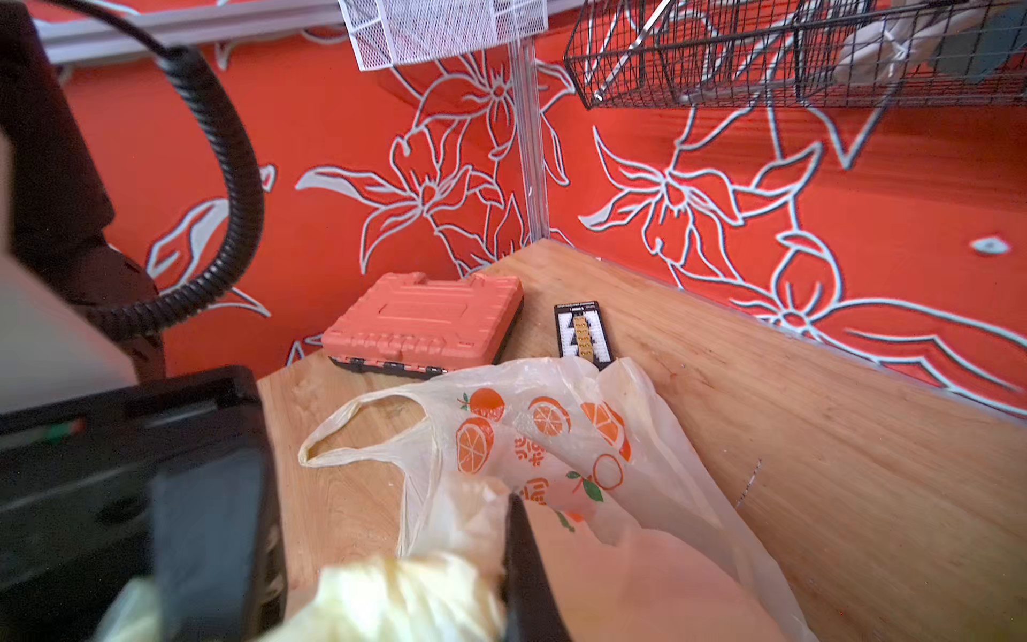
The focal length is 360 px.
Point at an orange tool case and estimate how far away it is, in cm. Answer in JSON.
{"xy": [422, 328], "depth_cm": 50.5}
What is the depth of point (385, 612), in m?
0.064
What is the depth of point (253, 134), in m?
0.504
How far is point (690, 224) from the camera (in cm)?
54.6
